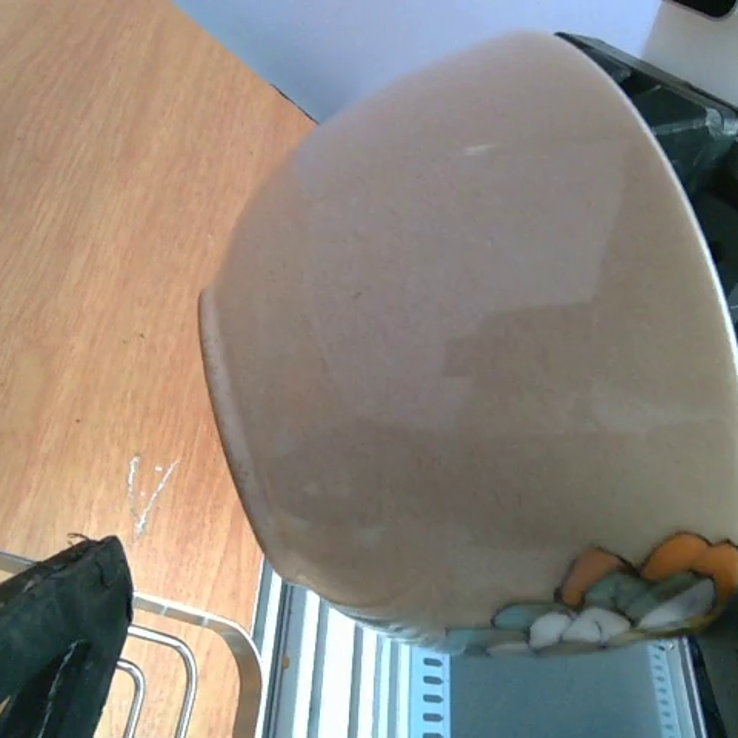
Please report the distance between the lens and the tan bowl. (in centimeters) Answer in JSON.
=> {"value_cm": 7.1}
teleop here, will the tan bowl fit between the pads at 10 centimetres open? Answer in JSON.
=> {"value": true}
